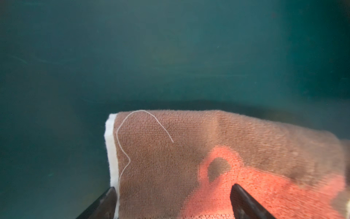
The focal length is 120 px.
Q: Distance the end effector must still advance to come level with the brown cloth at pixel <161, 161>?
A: 0.6 inches
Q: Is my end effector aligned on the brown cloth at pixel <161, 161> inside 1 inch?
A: yes
